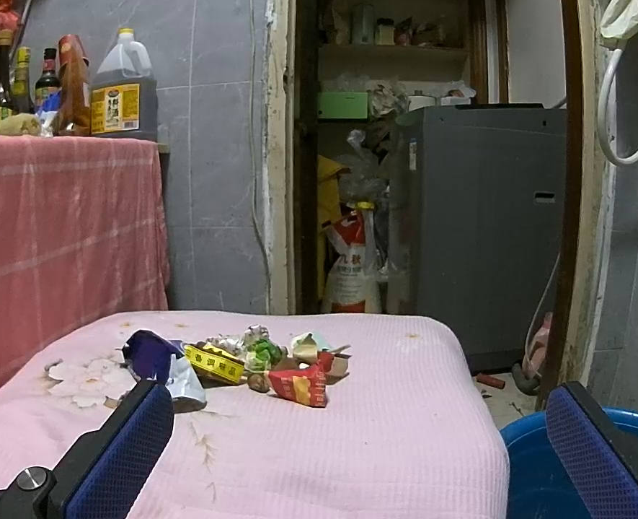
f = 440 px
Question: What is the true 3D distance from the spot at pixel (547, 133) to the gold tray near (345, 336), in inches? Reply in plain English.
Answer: I don't see the gold tray anywhere in the frame.

Question: Depth reading at the spot at pixel (44, 242), in inches? Reply in plain English.
Answer: The spot at pixel (44, 242) sits 18.4 in from the camera.

Question: Estimate how far from the lens the wrappers near (253, 361) is. Give it in inches. Reply in plain English.
Answer: Along the camera's viewing axis, the wrappers near (253, 361) are 14.8 in out.

Question: need distance the spot at pixel (88, 289) to the spot at pixel (83, 146)
Give it in inches. Reply in plain English.
Answer: Taking depth into account, the spot at pixel (88, 289) and the spot at pixel (83, 146) are 7.9 in apart.

